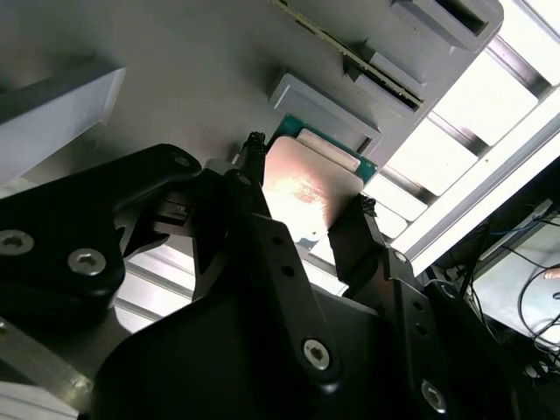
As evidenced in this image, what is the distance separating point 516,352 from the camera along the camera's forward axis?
59.28 inches

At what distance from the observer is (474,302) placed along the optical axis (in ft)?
3.85

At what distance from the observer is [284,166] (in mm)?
139

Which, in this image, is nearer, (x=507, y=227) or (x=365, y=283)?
(x=365, y=283)

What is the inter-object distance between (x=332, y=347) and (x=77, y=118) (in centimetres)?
14.5

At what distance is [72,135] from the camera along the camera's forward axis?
15.5 cm

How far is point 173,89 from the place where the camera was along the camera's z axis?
17.4 cm

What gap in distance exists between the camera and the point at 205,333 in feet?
0.21

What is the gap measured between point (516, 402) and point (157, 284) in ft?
0.76

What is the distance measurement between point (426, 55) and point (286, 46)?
6.6 centimetres

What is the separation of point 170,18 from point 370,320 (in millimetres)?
153

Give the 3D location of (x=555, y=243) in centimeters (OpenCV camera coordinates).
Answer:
(88.8, 11.3, 110.2)

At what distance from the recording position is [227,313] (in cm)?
7.2

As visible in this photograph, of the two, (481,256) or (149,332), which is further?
(481,256)

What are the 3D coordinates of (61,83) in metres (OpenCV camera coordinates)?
(-0.084, -0.048, 0.133)

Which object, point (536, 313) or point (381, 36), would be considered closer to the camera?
point (381, 36)

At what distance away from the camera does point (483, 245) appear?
1.03m

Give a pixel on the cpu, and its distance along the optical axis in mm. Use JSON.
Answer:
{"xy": [307, 189], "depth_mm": 144}
